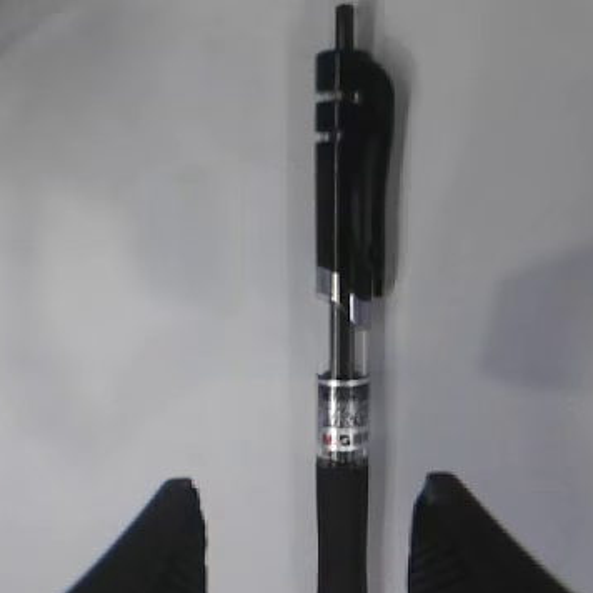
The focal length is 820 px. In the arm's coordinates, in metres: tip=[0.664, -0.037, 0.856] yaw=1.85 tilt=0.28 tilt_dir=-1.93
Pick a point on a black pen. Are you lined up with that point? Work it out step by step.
Black pen: at (343, 378)
Going straight down, the gripper lands at: (354, 382)
Offset right in the image: about -0.002 m
Offset up in the image: about 0.001 m
Image right, in the arm's axes = (cos(yaw), sin(yaw)) = (cos(1.85), sin(1.85)) = (-0.276, 0.961)
Image up, in the arm's axes = (-sin(yaw), cos(yaw)) = (-0.961, -0.276)
Move = offset right * image right + offset up * image up = -0.002 * (-0.276, 0.961) + 0.001 * (-0.961, -0.276) = (0.000, -0.002) m
Goal = tip + move = (0.664, -0.037) + (0.000, -0.002) = (0.664, -0.039) m
Length of the move = sqrt(0.000^2 + (-0.002)^2) = 0.002 m
Lined up (within 0.02 m)? 0.002 < 0.02, so yes
